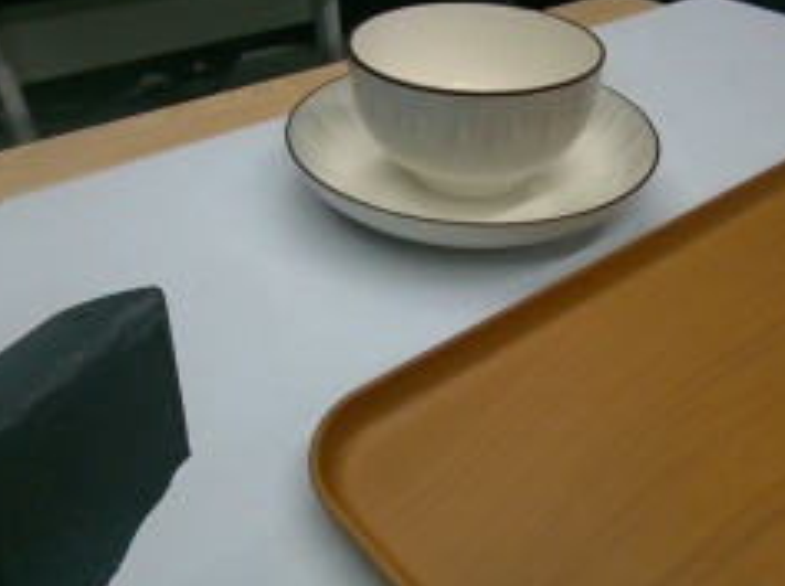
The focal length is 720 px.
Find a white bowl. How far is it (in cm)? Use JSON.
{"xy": [475, 74], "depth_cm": 37.4}
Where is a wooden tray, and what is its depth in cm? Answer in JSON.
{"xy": [591, 485], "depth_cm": 22.7}
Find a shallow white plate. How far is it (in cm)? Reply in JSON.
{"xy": [485, 226], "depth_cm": 28.8}
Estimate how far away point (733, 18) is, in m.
0.61
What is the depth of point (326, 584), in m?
0.20
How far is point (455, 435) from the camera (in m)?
0.24
